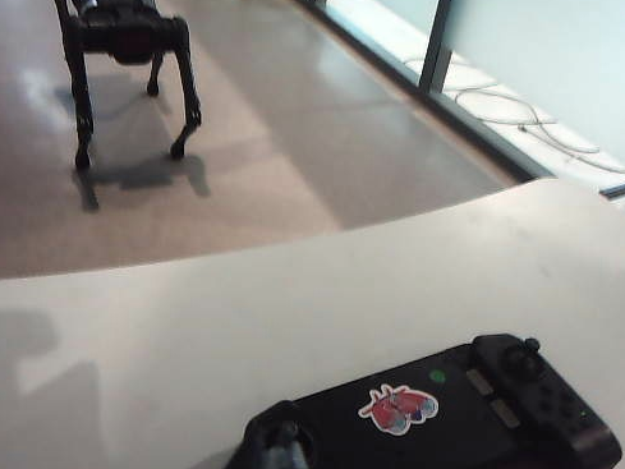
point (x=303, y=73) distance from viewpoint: 260.2cm
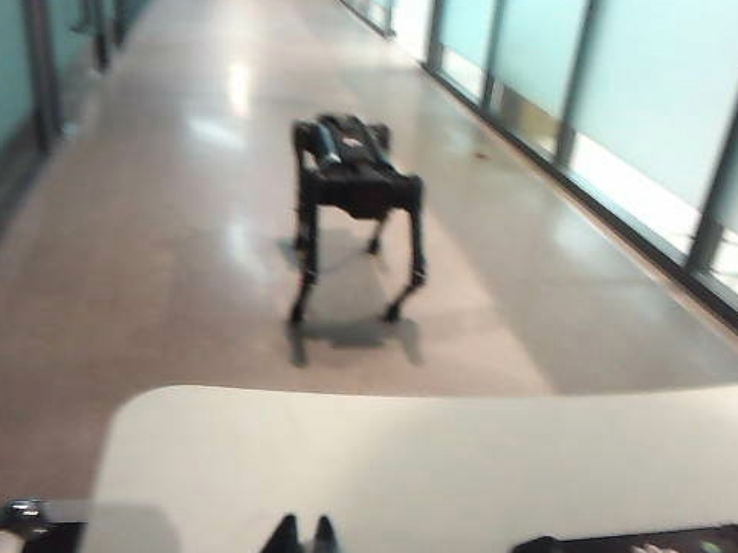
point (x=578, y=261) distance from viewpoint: 259.6cm
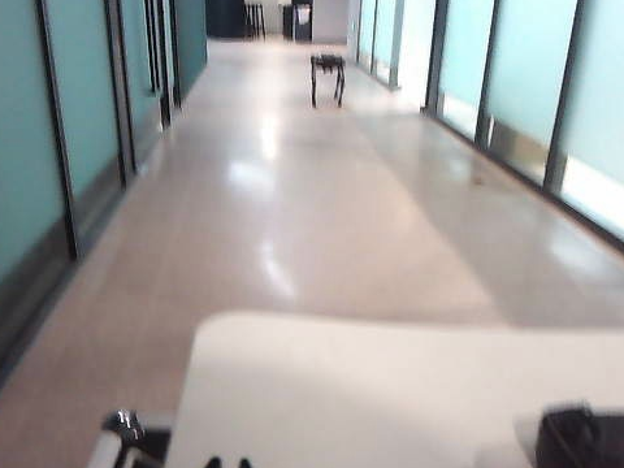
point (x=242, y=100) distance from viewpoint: 573.6cm
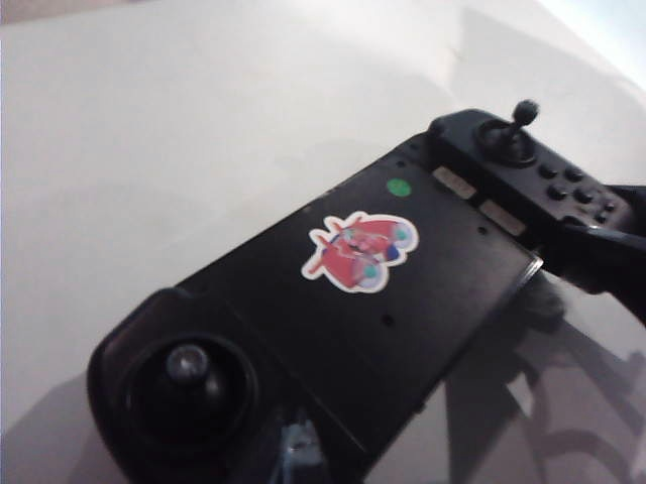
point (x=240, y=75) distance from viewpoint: 23.5cm
